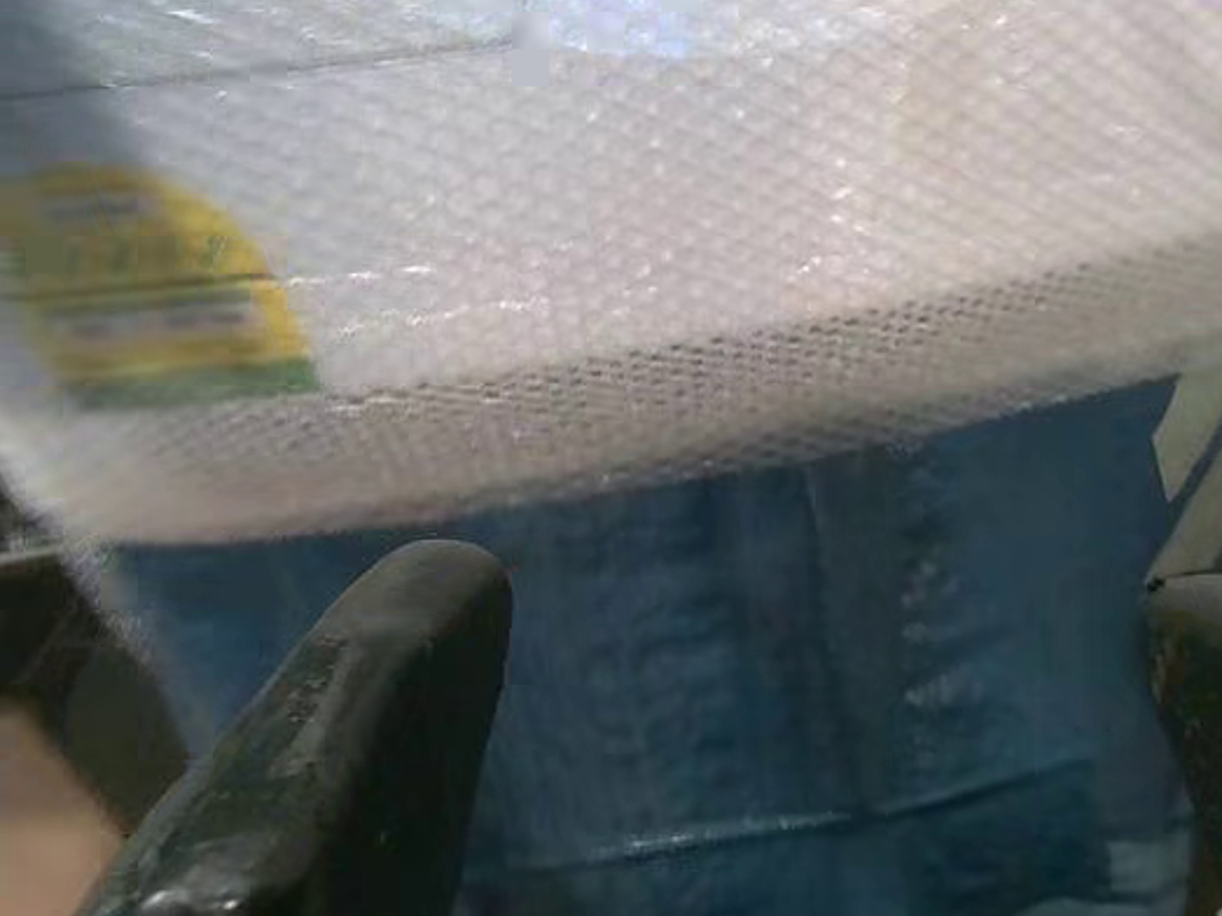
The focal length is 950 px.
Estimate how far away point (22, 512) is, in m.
0.313
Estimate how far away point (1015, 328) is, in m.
0.347
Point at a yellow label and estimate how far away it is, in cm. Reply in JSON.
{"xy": [153, 300], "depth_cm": 26.4}
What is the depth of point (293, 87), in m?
0.237
